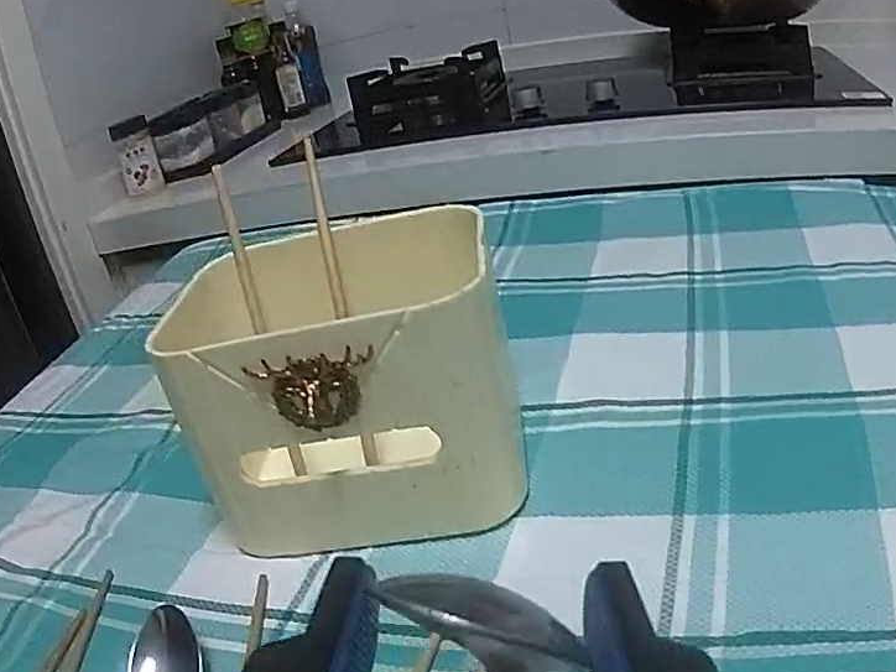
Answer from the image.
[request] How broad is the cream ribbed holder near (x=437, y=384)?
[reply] ~15.5 cm
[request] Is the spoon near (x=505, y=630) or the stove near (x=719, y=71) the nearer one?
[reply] the spoon
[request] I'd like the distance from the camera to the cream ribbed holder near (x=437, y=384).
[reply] ~32.4 cm
